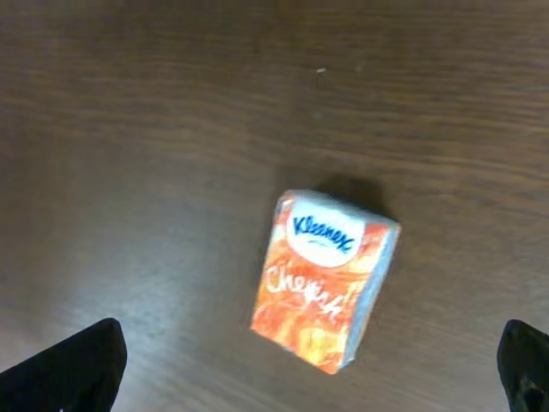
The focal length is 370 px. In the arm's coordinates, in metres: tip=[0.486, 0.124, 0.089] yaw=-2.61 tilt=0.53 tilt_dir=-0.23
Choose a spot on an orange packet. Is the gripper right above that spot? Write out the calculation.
Orange packet: pixel (331, 240)
Where the gripper would land: (370, 276)
Offset right in the image: about -0.017 m
Offset up in the image: about 0.014 m
Image right, in the arm's axes = (cos(yaw), sin(yaw)) = (cos(-2.61), sin(-2.61)) = (-0.862, -0.507)
Image up, in the arm's axes = (-sin(yaw), cos(yaw)) = (0.507, -0.862)
Move = offset right * image right + offset up * image up = -0.017 * (-0.862, -0.507) + 0.014 * (0.507, -0.862) = (0.022, -0.003) m
Target = tip + move = (0.486, 0.124) + (0.022, -0.003) = (0.508, 0.121) m
Length of the move = sqrt(0.022^2 + (-0.003)^2) = 0.022 m
Lined up (within 0.02 m)? 0.022 >= 0.02, so no
